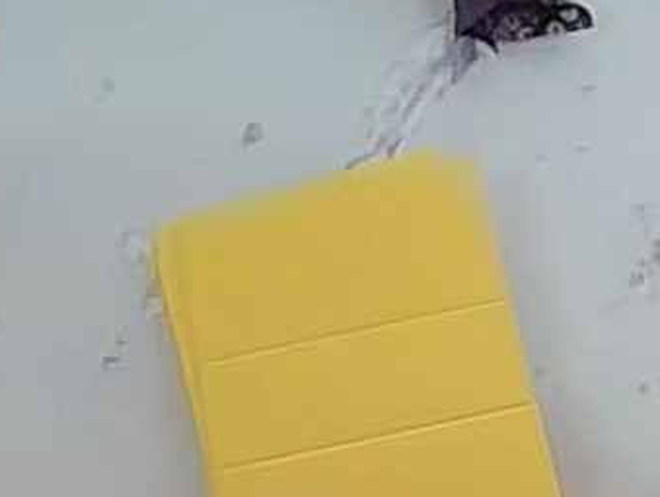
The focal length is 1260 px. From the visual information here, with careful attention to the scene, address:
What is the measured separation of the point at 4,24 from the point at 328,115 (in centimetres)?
10.9

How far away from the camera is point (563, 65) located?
37.8 centimetres

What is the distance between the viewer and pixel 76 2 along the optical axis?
40.7cm

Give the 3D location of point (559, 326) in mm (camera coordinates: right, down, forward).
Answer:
(63, 22, 342)

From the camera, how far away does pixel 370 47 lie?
388 mm

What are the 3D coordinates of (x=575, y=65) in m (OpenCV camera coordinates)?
(0.075, -0.056, 0.378)

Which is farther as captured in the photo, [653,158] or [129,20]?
[129,20]

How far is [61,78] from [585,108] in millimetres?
161

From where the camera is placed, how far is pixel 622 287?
0.345 meters

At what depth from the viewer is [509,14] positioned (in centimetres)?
37.4

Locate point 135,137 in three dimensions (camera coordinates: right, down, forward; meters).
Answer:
(-0.058, -0.034, 0.386)

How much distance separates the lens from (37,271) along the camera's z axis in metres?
0.371

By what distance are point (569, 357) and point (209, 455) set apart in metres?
0.099

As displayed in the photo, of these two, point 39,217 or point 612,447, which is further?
point 39,217

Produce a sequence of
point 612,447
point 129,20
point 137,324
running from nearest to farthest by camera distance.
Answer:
point 612,447 → point 137,324 → point 129,20

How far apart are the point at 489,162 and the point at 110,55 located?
0.124m

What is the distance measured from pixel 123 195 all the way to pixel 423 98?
0.307ft

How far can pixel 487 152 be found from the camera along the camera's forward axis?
1.212 feet

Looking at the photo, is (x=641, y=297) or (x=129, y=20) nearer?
(x=641, y=297)

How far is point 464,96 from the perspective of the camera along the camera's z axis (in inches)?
14.89

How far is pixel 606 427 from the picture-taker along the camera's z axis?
1.082 feet

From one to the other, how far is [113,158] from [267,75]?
0.053 m

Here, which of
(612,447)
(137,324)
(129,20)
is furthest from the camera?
(129,20)
